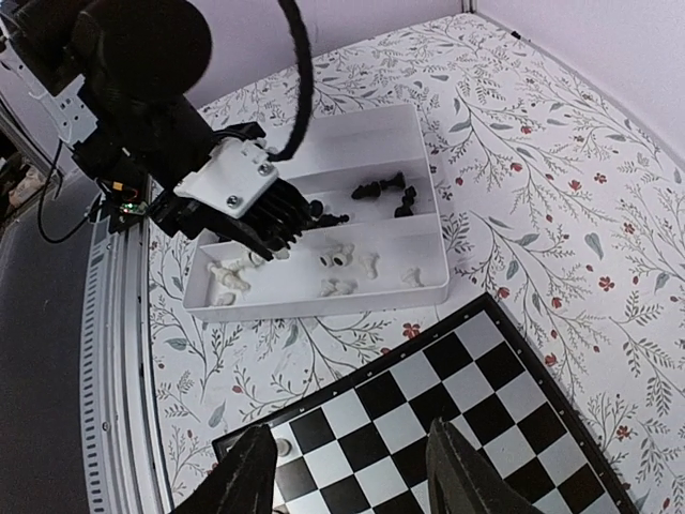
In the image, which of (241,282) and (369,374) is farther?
(241,282)

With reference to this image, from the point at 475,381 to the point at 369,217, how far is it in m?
0.20

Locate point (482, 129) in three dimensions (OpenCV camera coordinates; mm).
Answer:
(180, -164, 434)

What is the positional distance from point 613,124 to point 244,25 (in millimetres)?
657

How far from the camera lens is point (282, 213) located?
193 millimetres

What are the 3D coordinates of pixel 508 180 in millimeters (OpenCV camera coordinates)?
(187, -84, 381)

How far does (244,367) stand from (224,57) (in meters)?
0.60

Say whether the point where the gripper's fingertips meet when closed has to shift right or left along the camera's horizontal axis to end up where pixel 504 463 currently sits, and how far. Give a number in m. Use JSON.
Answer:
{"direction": "right", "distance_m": 0.120}

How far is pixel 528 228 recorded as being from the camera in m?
0.34

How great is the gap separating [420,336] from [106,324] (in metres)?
0.39

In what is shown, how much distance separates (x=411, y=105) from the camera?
43.9cm

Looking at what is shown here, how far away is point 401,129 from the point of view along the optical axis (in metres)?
0.46

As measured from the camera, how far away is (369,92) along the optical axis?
0.53 metres

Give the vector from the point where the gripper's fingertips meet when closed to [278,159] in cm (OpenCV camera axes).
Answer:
(-3.8, -10.6, 10.5)

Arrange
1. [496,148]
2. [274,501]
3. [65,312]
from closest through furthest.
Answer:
1. [274,501]
2. [496,148]
3. [65,312]

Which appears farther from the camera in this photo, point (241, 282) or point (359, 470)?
point (241, 282)

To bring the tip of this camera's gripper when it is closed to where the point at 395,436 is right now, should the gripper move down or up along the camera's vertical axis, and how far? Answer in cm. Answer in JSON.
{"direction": "down", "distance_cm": 8.9}

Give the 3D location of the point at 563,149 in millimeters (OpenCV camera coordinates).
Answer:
(274, -131, 387)

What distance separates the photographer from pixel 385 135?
462mm

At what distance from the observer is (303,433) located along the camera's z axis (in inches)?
10.87

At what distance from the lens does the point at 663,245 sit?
0.29 meters

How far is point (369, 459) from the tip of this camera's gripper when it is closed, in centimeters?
19.3

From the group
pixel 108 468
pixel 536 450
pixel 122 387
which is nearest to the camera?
pixel 536 450

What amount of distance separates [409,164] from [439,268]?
125mm

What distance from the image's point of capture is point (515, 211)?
359 mm

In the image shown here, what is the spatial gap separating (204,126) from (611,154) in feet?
1.50

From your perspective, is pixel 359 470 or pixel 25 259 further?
pixel 25 259
